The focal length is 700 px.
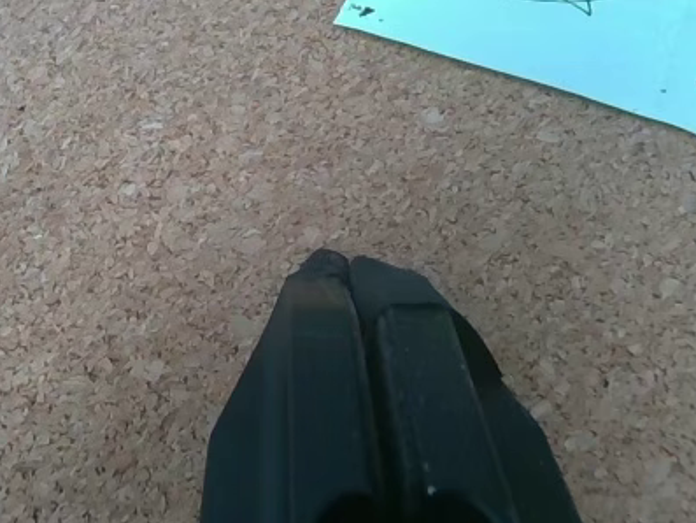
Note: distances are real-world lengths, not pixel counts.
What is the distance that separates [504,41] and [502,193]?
0.104 ft

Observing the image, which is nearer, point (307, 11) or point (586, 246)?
point (586, 246)

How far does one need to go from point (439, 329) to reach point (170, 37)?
8.5cm

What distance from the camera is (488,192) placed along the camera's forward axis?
114 mm

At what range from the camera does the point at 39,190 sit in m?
0.12

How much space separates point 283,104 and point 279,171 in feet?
0.05

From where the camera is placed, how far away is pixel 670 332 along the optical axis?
104 millimetres

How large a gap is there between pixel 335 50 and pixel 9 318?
0.243ft

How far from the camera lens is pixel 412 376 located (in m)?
0.07

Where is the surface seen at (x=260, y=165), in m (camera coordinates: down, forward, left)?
(-0.016, 0.118, 0.015)

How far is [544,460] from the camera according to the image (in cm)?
6.6

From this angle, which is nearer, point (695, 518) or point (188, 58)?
point (695, 518)

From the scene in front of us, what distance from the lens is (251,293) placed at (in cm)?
10.8

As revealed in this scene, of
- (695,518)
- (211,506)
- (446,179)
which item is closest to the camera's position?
(211,506)

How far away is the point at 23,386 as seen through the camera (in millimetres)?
104

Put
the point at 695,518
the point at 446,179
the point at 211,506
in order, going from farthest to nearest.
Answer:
the point at 446,179 > the point at 695,518 > the point at 211,506

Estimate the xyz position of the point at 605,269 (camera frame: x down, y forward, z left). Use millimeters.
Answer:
(1, 108, -39)

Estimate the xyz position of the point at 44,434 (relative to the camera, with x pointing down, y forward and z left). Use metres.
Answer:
(0.026, 0.101, 0.045)

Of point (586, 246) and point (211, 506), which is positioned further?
point (586, 246)

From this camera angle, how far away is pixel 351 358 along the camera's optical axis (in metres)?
0.07

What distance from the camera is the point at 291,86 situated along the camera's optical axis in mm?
124

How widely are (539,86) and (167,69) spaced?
68 millimetres

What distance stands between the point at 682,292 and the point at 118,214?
0.09 meters
